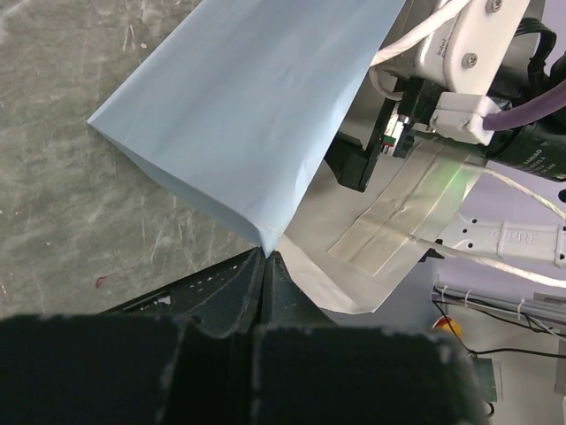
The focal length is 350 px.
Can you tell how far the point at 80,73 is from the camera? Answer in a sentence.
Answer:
From where the picture was taken, the point at 80,73 is about 0.321 m away.
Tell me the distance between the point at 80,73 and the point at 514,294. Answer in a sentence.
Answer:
The Euclidean distance from the point at 80,73 to the point at 514,294 measures 0.894 m.
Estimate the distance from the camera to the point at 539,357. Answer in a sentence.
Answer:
The point at 539,357 has a depth from the camera of 0.741 m.
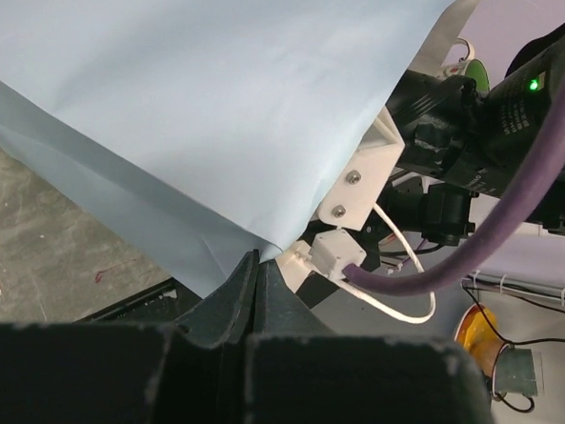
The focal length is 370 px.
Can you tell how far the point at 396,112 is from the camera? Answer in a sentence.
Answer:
From where the picture was taken, the point at 396,112 is about 0.201 m away.
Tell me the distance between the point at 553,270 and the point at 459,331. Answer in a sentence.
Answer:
The Euclidean distance from the point at 553,270 to the point at 459,331 measures 0.219 m.
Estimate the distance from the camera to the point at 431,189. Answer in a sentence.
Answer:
The point at 431,189 has a depth from the camera of 0.557 m.
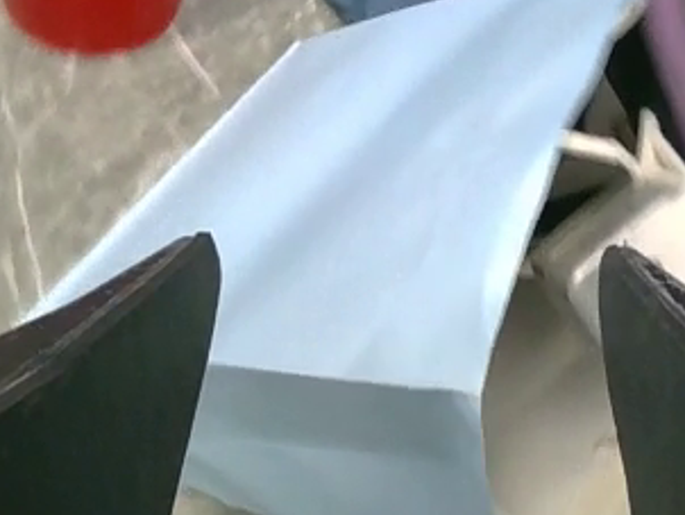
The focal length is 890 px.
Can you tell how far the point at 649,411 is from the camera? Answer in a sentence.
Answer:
From where the picture was taken, the point at 649,411 is about 0.110 m away.
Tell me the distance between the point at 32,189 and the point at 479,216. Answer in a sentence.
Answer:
The Euclidean distance from the point at 32,189 to the point at 479,216 measures 0.348 m.
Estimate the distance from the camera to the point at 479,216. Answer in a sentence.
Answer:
The point at 479,216 has a depth from the camera of 0.221 m.
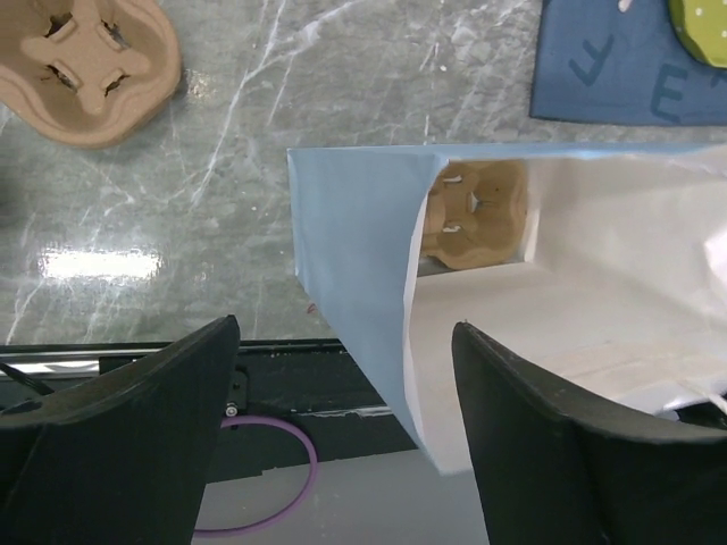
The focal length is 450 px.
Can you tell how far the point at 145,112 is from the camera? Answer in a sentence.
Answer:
From where the picture was taken, the point at 145,112 is about 0.276 m away.
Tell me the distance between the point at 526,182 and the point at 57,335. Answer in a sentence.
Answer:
The Euclidean distance from the point at 526,182 to the point at 57,335 measures 0.417 m.
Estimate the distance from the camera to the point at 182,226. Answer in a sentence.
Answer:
The point at 182,226 has a depth from the camera of 0.358 m.
